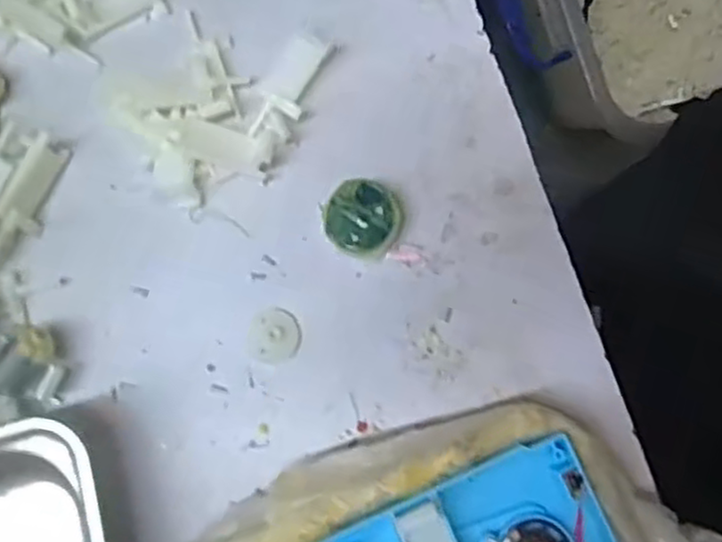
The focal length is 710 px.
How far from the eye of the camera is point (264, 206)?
32.6cm

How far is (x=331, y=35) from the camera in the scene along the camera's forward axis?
13.24 inches

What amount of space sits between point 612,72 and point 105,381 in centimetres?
75.4

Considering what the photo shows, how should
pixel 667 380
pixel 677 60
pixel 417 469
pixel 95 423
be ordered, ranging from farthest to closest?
pixel 677 60 → pixel 667 380 → pixel 95 423 → pixel 417 469

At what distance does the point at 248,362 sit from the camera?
32.0cm

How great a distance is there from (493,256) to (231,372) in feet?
0.420

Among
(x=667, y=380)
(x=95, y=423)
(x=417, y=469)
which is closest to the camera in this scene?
(x=417, y=469)

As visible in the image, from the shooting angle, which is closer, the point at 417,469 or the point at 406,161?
the point at 417,469

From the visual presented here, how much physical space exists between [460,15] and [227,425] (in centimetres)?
21.9

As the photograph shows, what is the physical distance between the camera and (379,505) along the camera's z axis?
271mm

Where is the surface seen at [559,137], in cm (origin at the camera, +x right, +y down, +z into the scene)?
(27.9, -18.8, 98.9)

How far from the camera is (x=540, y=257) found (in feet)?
1.062

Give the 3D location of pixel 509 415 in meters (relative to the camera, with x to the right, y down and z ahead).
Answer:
(0.058, 0.056, 0.283)

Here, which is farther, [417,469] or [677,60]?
[677,60]

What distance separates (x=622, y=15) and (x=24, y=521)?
2.731ft

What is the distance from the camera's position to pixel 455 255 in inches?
12.74

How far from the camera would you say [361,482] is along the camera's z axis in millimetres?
274

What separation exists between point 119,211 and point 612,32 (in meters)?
0.724

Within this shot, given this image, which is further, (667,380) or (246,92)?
(667,380)

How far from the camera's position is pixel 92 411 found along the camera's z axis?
1.032 feet

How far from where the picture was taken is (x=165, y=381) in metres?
0.318

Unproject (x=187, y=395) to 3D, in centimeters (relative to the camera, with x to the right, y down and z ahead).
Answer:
(-7.5, 5.4, 31.6)

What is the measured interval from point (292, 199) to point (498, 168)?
97 millimetres
